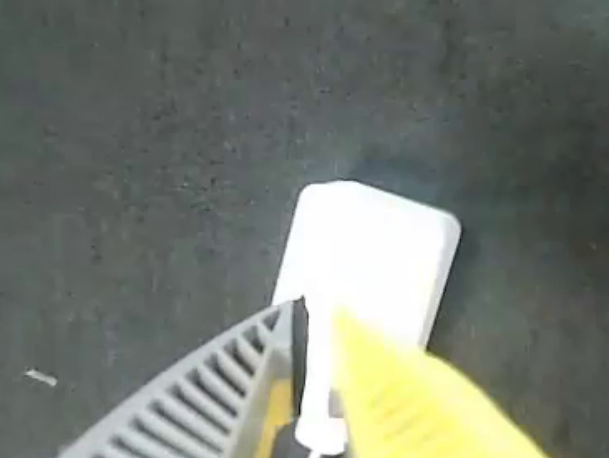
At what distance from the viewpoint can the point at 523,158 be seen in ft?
0.491

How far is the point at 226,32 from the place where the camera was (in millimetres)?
168

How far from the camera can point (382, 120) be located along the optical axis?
15.9 centimetres

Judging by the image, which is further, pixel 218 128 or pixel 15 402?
pixel 15 402

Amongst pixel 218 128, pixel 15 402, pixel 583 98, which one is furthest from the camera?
pixel 15 402

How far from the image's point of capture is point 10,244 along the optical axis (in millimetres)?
198

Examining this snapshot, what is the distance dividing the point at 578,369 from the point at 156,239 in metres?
0.100

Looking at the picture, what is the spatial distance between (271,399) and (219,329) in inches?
2.80

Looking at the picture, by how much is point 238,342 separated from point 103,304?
8.5 cm

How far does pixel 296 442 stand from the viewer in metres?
0.181

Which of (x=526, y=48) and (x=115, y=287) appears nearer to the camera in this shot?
(x=526, y=48)

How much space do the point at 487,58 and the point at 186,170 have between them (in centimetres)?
7.3

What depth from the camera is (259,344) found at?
121 millimetres

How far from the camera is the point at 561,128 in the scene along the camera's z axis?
146mm

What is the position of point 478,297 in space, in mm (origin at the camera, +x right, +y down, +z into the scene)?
(37, 15, 159)

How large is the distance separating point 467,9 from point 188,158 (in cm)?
7.2

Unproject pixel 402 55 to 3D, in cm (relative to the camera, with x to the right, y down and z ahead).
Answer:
(2.0, -3.6, 15.5)

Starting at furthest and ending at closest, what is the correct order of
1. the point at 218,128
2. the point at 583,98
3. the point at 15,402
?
the point at 15,402 > the point at 218,128 > the point at 583,98

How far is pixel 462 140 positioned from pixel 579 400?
0.194ft

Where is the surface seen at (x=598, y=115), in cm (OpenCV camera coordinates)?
(5.7, -2.2, 14.3)

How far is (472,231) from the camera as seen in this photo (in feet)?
0.513

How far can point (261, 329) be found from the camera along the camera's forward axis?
121 mm

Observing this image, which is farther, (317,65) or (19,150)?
(19,150)
